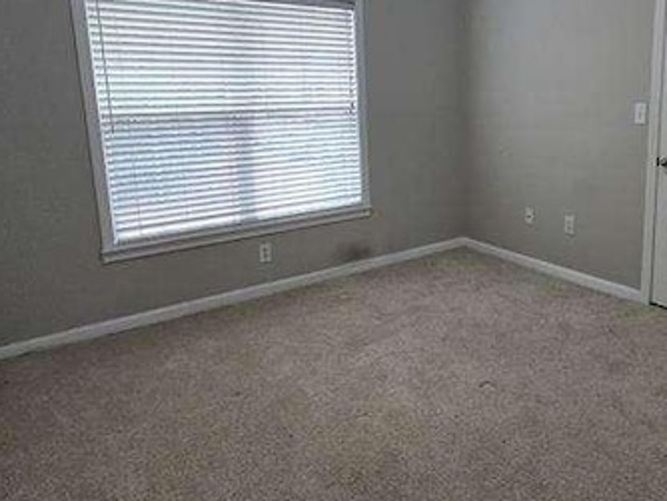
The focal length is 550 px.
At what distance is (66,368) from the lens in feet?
9.92

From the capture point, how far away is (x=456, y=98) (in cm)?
419

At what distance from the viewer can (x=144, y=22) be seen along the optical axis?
10.1ft

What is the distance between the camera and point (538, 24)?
3.41m

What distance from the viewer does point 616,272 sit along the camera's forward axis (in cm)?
325

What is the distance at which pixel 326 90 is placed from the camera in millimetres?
3677

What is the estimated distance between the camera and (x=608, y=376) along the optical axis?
94.6 inches

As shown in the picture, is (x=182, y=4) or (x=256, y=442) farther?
(x=182, y=4)

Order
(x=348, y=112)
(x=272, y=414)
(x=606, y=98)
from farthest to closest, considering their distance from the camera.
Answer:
1. (x=348, y=112)
2. (x=606, y=98)
3. (x=272, y=414)

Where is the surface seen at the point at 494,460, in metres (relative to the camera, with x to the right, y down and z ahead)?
(0.59, 0.74, 1.98)

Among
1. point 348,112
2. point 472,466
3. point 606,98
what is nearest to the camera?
point 472,466

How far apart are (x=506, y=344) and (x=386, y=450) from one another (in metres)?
1.01

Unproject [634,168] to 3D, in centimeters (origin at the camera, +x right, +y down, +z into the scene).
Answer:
(183, -49, 301)

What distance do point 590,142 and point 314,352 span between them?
84.1 inches

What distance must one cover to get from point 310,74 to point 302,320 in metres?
1.59

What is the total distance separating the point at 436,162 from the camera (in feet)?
13.9

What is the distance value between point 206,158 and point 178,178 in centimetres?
20

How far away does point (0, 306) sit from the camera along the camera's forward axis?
10.3 ft

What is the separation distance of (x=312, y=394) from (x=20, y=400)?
49.8 inches

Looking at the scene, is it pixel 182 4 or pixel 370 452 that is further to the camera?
pixel 182 4

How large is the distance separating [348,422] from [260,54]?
7.45 feet

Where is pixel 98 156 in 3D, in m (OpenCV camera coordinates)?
(-1.21, -0.52, 3.15)

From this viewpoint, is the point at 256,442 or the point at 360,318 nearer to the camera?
the point at 256,442
